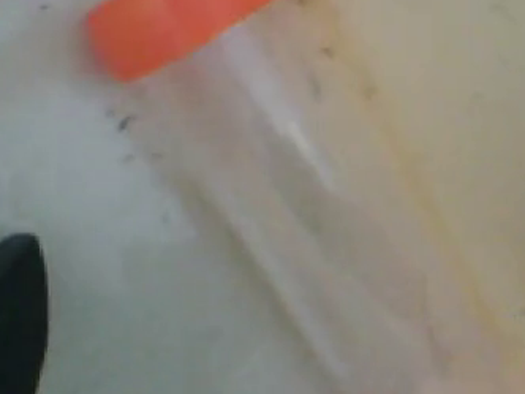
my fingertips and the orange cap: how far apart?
About 4.7cm straight-line.
